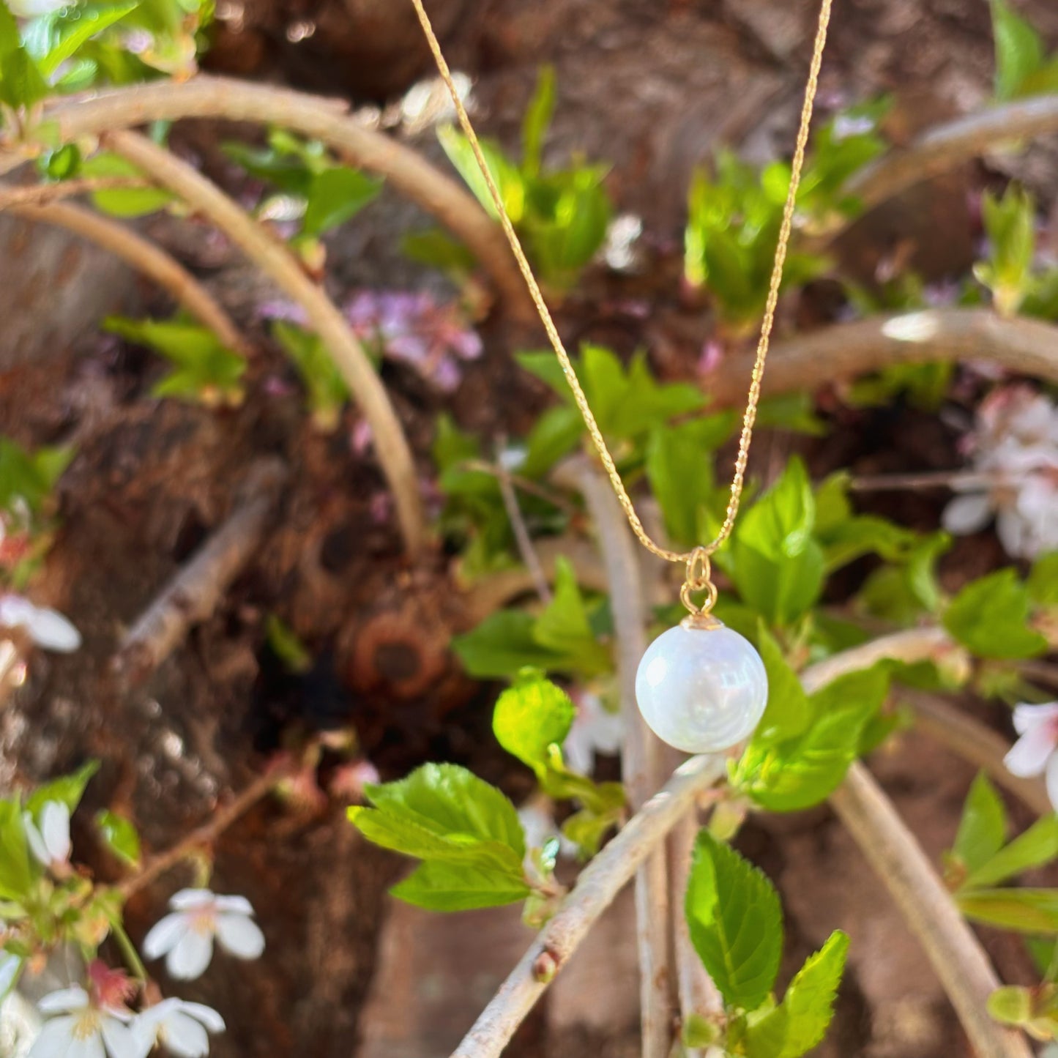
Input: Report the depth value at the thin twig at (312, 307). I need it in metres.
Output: 0.214 m
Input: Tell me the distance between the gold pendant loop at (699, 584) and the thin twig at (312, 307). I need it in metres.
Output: 0.066 m
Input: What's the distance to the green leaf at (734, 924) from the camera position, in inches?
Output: 5.8 in
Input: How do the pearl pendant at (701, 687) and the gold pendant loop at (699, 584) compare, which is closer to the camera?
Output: The pearl pendant
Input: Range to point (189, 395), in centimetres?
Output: 24.5 cm
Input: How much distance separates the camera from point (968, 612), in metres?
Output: 0.196 m
